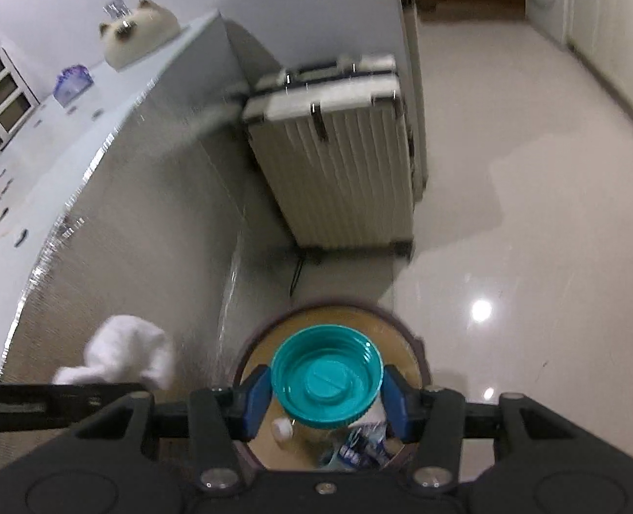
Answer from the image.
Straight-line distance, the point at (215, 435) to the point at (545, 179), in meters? 1.358 meters
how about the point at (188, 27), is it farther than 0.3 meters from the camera yes
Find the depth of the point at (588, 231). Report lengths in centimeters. 93.5 centimeters
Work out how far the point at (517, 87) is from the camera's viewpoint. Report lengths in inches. 56.4 inches
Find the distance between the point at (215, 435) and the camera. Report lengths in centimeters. 7.0 centimeters
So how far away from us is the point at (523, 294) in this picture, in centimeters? 89.4 centimeters
